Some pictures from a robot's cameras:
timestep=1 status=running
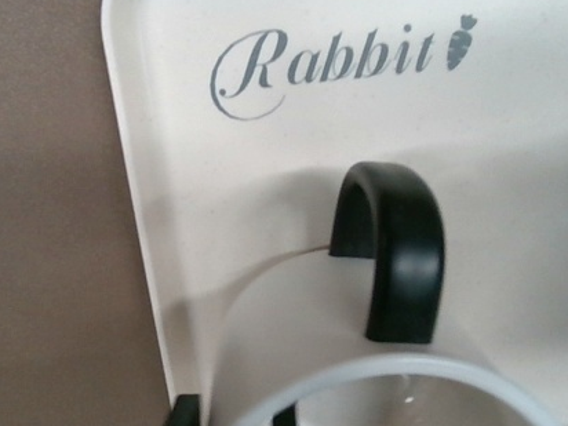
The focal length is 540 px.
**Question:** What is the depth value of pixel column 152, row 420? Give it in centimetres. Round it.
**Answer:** 21 cm.

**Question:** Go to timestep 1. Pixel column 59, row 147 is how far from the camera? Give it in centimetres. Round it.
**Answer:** 18 cm.

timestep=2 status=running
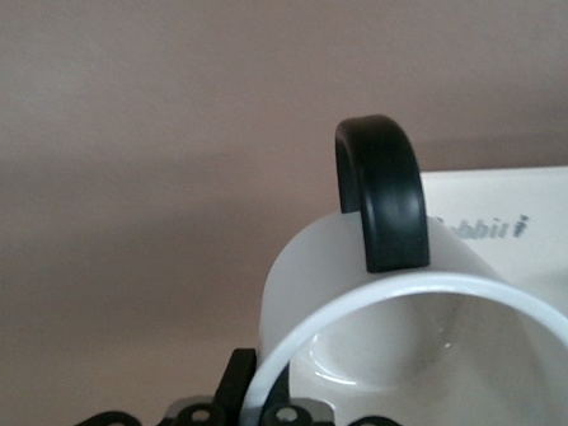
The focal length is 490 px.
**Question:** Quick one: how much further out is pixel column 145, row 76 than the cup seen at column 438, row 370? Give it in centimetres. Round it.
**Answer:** 15 cm.

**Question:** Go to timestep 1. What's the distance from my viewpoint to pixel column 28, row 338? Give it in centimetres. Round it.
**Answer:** 20 cm.

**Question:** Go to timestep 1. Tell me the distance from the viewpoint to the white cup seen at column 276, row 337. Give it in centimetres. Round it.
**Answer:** 14 cm.

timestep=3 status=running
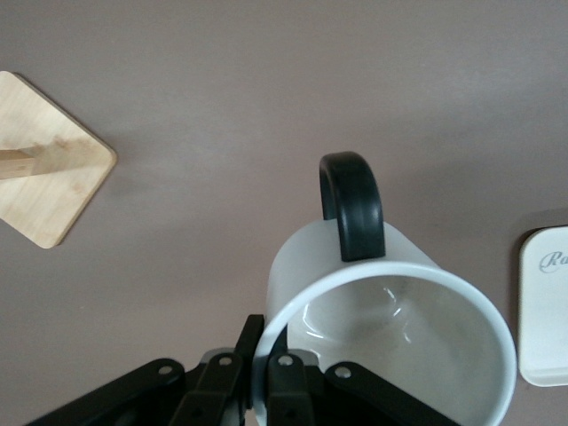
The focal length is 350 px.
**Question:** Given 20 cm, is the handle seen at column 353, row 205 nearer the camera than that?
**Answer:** Yes.

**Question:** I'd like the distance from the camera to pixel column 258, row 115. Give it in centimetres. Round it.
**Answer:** 41 cm.

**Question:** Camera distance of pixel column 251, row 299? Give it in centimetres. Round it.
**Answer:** 46 cm.

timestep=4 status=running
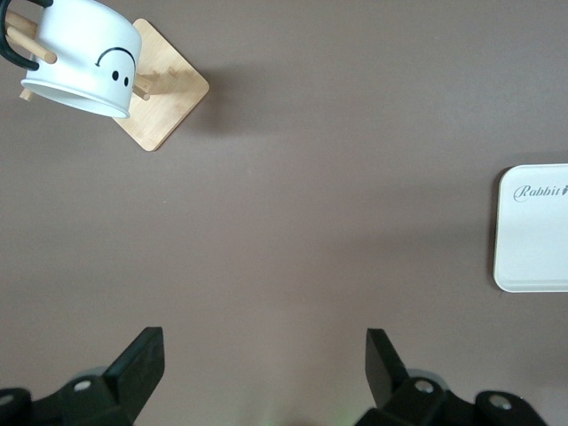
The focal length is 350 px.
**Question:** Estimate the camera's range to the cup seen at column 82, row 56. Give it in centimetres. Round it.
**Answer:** 31 cm.

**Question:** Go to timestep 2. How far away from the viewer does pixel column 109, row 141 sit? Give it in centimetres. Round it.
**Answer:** 36 cm.

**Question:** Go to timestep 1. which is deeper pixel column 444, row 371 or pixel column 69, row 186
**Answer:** Pixel column 69, row 186.

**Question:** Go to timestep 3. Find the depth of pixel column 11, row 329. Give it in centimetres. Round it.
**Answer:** 48 cm.

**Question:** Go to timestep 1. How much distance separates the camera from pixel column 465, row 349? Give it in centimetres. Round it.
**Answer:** 14 cm.

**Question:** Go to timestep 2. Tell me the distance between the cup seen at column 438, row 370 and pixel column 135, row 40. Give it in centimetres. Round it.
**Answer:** 28 cm.

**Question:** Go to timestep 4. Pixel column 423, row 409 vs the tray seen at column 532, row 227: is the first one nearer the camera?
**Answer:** Yes.

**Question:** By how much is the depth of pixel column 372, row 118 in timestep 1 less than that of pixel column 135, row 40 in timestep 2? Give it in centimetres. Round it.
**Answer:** 15 cm.

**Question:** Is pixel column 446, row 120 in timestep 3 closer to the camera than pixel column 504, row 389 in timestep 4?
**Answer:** Yes.

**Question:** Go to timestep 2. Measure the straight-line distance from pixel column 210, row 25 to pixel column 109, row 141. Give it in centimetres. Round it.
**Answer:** 11 cm.

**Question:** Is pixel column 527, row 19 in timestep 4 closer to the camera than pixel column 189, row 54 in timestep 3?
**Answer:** No.

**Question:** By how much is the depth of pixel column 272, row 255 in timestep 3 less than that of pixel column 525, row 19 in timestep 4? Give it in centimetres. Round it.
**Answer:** 9 cm.

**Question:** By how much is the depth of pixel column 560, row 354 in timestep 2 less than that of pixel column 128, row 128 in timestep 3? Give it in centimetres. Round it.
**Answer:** 28 cm.

